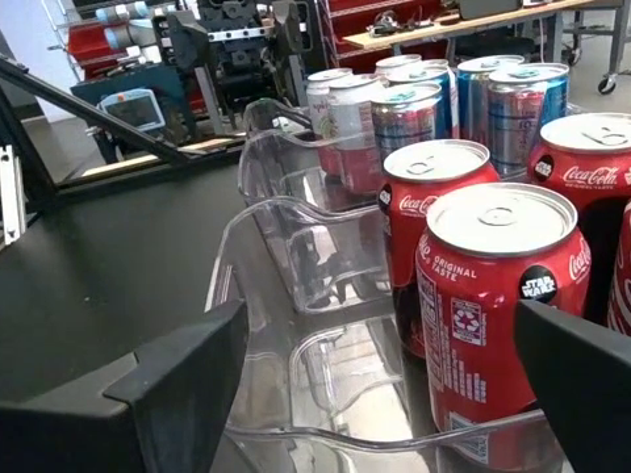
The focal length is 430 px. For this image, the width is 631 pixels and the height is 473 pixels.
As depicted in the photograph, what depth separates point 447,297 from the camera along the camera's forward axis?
15.1cm

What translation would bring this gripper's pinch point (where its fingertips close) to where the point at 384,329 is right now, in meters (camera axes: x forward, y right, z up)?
(0.189, 0.033, -0.046)

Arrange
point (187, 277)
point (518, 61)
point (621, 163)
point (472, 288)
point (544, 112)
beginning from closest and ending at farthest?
point (472, 288), point (621, 163), point (544, 112), point (518, 61), point (187, 277)

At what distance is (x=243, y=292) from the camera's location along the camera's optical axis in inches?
9.78

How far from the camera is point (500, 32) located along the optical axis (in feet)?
9.62

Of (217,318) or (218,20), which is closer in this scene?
(217,318)

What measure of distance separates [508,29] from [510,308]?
3.47 meters

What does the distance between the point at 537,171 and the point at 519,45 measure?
3340 millimetres

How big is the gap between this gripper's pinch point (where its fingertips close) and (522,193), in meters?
0.10

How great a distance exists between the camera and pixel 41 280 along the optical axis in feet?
1.54

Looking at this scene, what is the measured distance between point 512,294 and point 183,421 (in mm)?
110

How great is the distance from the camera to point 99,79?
9.157 ft

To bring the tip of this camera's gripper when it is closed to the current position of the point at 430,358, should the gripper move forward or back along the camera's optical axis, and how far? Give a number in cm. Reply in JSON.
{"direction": "forward", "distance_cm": 7.4}

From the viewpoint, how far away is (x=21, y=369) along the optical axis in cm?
34.2

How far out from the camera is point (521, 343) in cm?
9.9

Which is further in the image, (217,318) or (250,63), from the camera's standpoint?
(250,63)

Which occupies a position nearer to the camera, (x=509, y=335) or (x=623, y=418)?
(x=623, y=418)

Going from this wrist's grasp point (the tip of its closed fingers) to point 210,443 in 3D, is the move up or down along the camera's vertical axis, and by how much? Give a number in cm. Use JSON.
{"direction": "down", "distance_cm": 2.2}

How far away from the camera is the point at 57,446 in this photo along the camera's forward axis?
0.149 feet

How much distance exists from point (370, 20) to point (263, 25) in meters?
3.17

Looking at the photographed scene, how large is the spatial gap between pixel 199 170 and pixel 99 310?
0.36 m

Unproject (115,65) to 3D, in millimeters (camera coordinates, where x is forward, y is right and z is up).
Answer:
(2965, -1362, 1171)

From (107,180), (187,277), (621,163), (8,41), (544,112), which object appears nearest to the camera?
(621,163)

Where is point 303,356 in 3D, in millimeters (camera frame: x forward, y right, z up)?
(290, -8, -82)

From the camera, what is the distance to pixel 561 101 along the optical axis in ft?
0.91

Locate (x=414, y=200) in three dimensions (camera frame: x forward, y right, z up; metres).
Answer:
(0.203, 0.048, 0.017)

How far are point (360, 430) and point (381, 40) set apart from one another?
309.3cm
